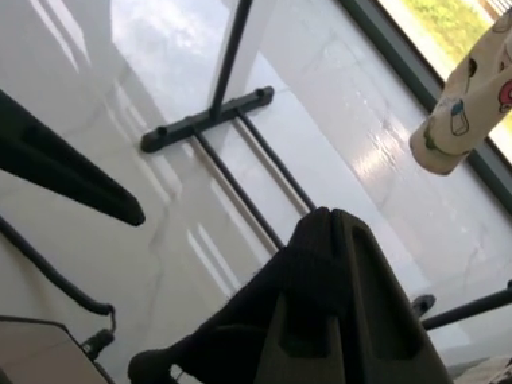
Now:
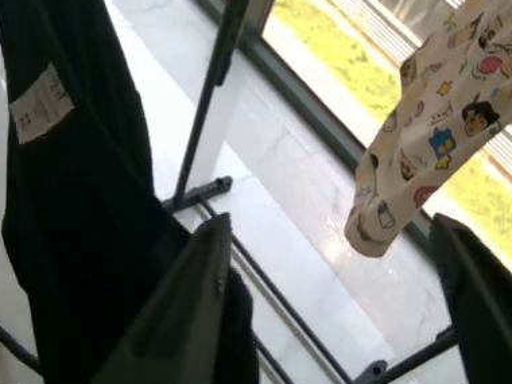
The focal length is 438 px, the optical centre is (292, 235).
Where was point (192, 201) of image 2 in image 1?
[229, 114]
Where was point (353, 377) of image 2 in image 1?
hidden
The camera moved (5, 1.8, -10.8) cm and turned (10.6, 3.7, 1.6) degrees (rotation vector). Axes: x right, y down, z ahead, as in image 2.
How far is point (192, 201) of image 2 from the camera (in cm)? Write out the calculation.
Same point in image 1: (229, 114)
Lens distortion: small
Corrected for the turn = (229, 114) rotated by (-10.6, -3.7, -1.6) degrees = (200, 199)
Parallax in x = 200 - 192 = 8 px, too small to triangulate
Estimated depth: about 143.6 cm
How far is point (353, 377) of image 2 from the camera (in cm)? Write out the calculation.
Same point in image 1: hidden, so can't triangulate
Estimated depth: about 133.2 cm
